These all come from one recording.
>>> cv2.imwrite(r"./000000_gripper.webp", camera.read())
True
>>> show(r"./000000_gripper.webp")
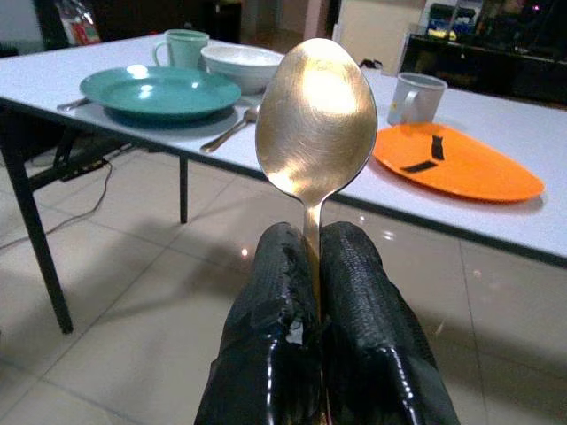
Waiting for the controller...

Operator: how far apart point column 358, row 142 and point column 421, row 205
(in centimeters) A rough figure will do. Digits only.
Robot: 32
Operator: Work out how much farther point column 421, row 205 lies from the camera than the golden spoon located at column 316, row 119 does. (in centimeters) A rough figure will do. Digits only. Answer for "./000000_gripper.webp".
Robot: 28
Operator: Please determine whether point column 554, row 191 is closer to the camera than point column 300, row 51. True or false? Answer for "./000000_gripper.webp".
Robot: False
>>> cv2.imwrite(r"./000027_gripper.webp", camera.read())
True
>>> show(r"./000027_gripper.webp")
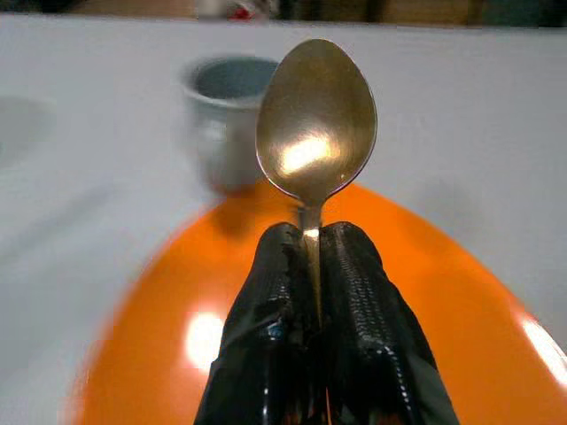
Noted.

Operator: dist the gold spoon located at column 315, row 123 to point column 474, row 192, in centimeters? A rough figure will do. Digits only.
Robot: 24
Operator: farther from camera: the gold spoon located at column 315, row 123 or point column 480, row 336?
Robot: point column 480, row 336
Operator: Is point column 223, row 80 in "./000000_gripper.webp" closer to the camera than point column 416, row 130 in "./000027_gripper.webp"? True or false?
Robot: False
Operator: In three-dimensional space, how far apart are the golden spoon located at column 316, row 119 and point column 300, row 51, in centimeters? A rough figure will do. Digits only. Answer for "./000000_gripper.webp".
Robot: 3
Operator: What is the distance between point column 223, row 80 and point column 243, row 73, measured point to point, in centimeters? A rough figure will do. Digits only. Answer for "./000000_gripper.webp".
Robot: 3
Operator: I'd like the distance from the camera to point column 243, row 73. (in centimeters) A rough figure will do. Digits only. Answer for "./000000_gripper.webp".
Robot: 60
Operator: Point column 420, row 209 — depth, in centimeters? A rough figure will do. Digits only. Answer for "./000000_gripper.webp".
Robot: 39
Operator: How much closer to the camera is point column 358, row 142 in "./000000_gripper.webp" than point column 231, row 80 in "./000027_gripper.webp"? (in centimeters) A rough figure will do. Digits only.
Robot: 16
